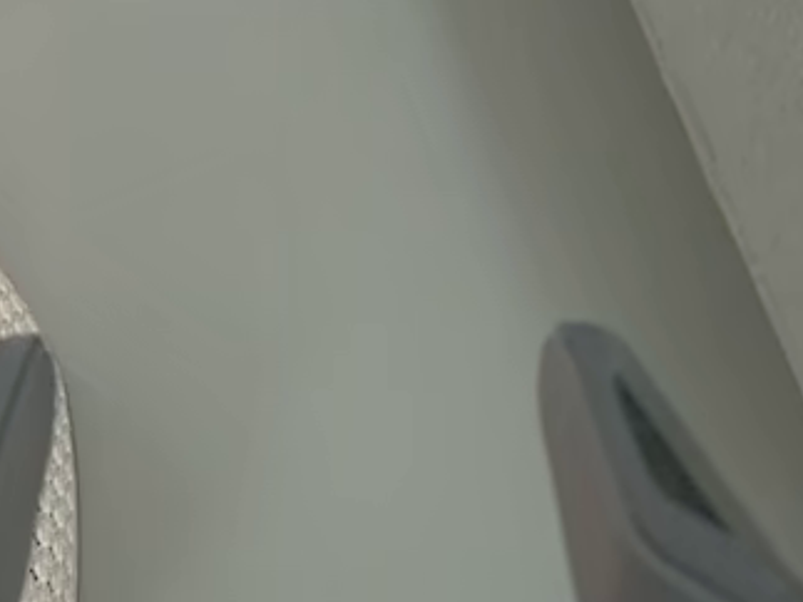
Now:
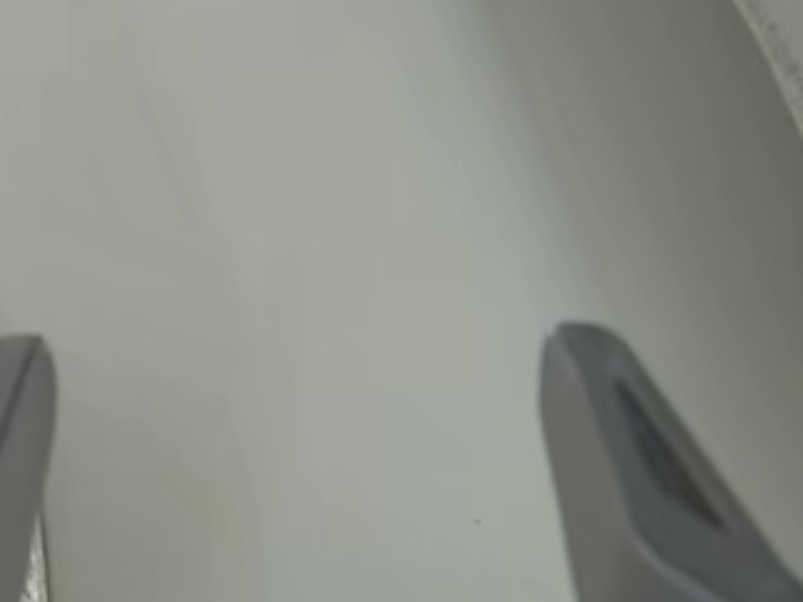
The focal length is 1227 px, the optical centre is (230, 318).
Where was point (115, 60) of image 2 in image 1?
[165, 121]
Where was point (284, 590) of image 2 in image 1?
[278, 558]
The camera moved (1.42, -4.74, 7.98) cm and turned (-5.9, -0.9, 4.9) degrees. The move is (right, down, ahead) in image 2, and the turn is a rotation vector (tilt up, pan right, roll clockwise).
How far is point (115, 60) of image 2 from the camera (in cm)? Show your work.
In image 1: (165, 121)
Lens distortion: small
Without the rotation = (165, 121) rotated by (5.9, 0.9, -4.9) degrees = (161, -5)
Parallax in y = -5 - 60 = -65 px
Pixels from centre = -5 - 318 = -323 px
Depth = (focal length · move down - pixels from centre · move ahead) / parallax = (1227 · (-4.74) - (-323) · 7.98) / (-65) = (-5815.98 - (-2577.54)) / (-65) = -3238.44 / (-65) = 49.8 cm
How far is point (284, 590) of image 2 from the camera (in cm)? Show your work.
In image 1: (278, 558)
Lens distortion: small
Without the rotation = (278, 558) rotated by (5.9, 0.9, -4.9) degrees = (311, 424)
Parallax in y = 424 - 590 = -166 px
Pixels from centre = 424 - 318 = 106 px
Depth = (focal length · move down - pixels from centre · move ahead) / parallax = (1227 · (-4.74) - 106 · 7.98) / (-166) = (-5815.98 - 845.88) / (-166) = -6661.86 / (-166) = 40.1 cm
